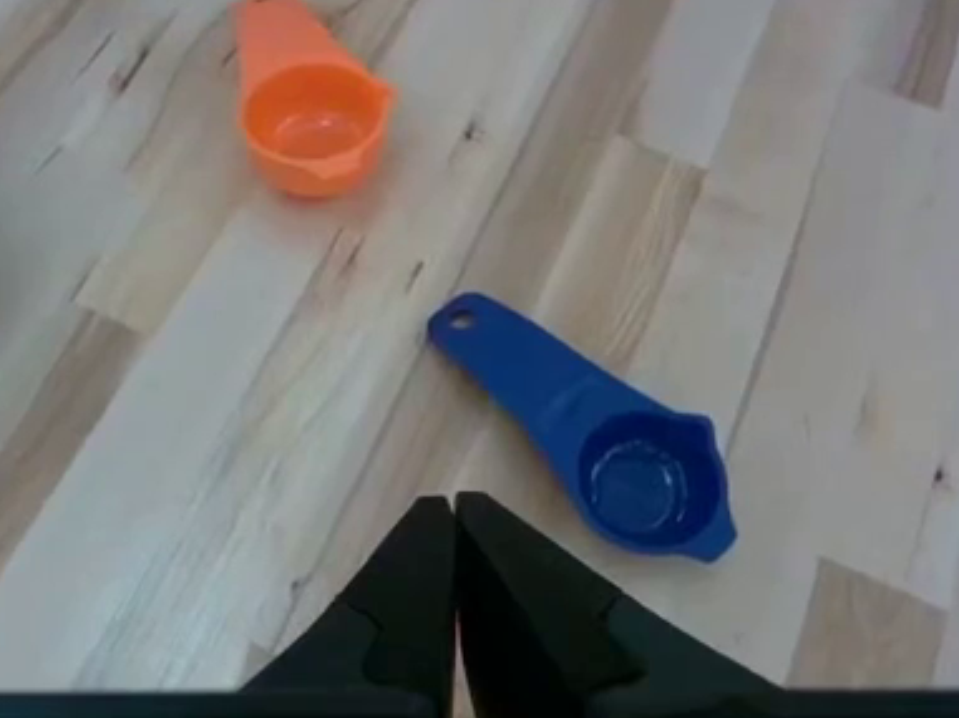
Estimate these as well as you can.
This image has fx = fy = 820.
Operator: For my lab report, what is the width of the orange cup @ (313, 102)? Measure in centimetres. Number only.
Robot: 6.3
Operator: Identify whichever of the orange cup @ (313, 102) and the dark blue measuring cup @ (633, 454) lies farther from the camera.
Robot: orange cup
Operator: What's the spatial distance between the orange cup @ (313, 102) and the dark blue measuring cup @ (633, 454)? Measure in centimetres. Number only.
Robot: 19.8
